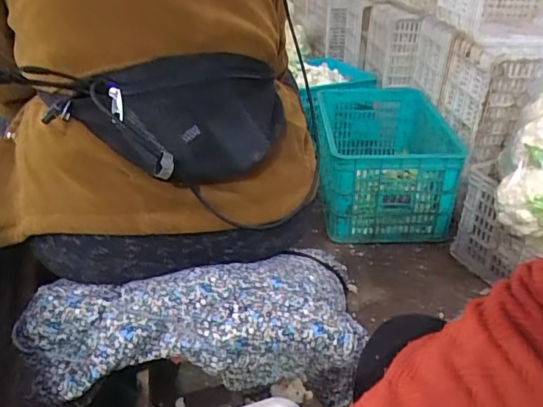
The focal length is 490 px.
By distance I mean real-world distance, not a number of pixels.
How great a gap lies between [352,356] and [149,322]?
0.793 feet

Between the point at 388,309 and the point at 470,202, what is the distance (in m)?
0.35

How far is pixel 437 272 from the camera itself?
1282mm

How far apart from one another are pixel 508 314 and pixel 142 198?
0.42 meters

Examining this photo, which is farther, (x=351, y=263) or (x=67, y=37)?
(x=351, y=263)

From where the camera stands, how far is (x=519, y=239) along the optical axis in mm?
1088

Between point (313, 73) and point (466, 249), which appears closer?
point (466, 249)

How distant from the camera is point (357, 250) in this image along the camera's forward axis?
1372 millimetres

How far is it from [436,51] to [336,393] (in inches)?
45.49

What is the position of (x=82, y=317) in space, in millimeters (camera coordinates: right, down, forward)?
(-230, 139, 602)

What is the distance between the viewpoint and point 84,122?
587 mm

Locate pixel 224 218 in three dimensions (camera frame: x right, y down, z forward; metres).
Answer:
(-0.060, 0.019, 0.634)

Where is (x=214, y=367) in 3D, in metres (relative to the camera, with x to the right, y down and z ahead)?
(-0.069, 0.200, 0.599)

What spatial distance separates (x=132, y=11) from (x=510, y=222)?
2.700 ft

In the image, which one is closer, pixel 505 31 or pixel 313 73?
pixel 505 31

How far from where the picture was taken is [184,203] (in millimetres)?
605

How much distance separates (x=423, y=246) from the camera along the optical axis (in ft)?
4.53

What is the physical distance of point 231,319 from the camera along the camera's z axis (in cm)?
57.3

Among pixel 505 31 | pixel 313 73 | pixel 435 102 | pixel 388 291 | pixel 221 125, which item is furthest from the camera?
pixel 313 73

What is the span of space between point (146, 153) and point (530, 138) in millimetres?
773

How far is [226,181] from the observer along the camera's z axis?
0.61m

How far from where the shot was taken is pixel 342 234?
1.40m

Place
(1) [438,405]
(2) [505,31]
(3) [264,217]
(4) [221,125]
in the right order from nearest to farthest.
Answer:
(1) [438,405], (4) [221,125], (3) [264,217], (2) [505,31]
